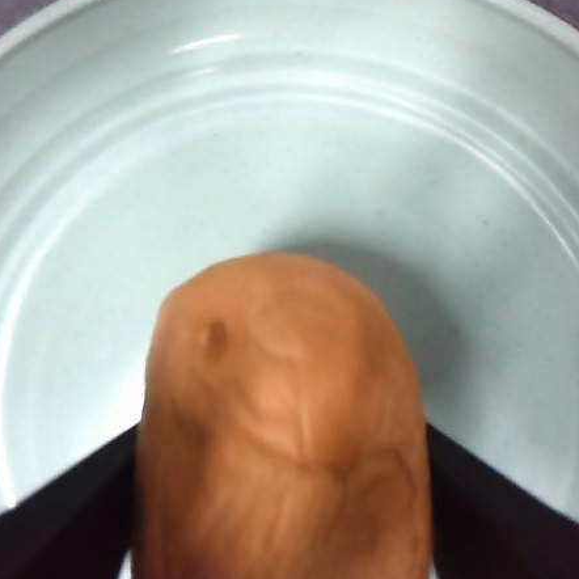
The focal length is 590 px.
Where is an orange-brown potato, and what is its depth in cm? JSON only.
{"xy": [284, 465], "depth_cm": 7.9}
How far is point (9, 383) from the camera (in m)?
0.142
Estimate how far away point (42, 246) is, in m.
0.140
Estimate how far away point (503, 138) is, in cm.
12.5
